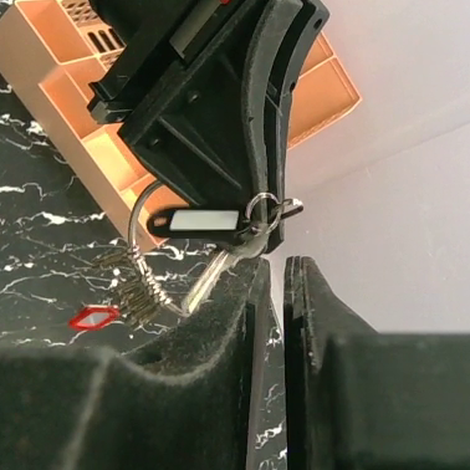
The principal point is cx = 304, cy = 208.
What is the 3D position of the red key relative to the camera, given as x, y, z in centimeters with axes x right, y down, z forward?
(-24.5, 12.8, 57.1)
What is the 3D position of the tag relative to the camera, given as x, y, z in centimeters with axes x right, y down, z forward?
(-5.3, 0.7, 23.4)
